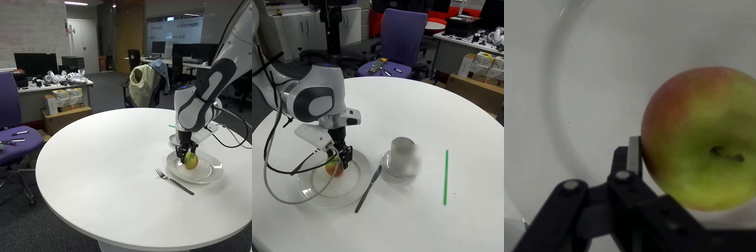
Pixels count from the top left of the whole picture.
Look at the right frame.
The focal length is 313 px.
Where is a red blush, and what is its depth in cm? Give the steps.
Position in the image: (671, 105)
Edge pixels: (641, 127), (721, 67)
Apparent span = √((721 - 641)² + (127 - 67)²) = 100 px
True span ≈ 4.8 cm
Distance from the camera = focal length · true span / apparent span = 313 · 4.8 / 100 = 15.0 cm
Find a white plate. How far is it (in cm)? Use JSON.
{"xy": [514, 70], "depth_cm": 19.4}
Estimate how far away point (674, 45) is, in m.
0.190
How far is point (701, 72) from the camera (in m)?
0.146
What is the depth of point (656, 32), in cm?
18.9
